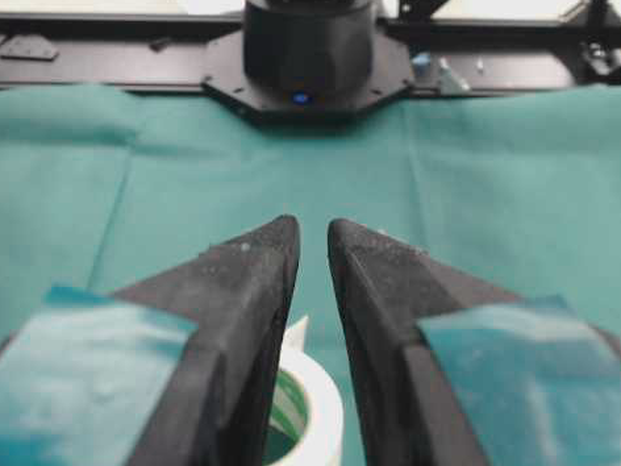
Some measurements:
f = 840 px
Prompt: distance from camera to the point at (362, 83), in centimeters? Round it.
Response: 79 centimetres

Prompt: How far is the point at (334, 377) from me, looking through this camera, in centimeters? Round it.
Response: 52 centimetres

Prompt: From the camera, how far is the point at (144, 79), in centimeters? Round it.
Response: 85 centimetres

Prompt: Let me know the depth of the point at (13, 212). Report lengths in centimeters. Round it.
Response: 65 centimetres

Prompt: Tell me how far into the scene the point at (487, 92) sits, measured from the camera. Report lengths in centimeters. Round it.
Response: 81 centimetres

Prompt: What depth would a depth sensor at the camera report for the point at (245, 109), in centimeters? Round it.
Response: 76 centimetres

